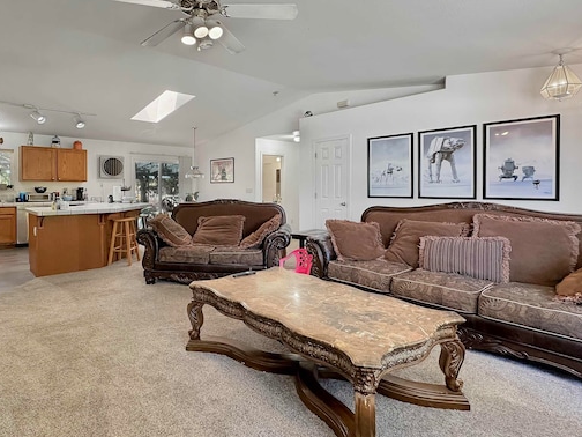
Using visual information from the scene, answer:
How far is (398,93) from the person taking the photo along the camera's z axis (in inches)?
216

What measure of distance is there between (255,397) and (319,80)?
4721 millimetres

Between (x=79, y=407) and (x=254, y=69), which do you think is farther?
(x=254, y=69)

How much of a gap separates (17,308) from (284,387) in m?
2.95

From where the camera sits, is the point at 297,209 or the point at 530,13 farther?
the point at 297,209

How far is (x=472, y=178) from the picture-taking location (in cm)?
475

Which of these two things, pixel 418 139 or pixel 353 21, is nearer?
pixel 353 21

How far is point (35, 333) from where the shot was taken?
2838 mm

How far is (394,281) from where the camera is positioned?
309cm

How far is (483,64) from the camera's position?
423cm

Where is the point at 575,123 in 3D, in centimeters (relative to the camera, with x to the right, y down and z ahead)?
(311, -105, 398)

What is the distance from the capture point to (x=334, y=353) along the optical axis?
1589mm

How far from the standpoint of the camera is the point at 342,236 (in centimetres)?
379

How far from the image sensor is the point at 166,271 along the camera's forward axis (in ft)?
14.2

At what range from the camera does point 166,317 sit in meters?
3.24

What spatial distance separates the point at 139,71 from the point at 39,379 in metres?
4.34

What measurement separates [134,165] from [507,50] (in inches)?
316

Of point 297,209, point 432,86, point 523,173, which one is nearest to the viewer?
point 523,173

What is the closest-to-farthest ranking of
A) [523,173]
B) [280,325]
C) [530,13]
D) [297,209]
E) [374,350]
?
[374,350]
[280,325]
[530,13]
[523,173]
[297,209]

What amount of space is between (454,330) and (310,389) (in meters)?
0.83

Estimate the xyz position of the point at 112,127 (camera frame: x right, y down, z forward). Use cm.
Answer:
(-380, -193, 747)

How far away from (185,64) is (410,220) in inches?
150

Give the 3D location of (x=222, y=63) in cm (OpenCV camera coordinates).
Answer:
(-98, -221, 501)
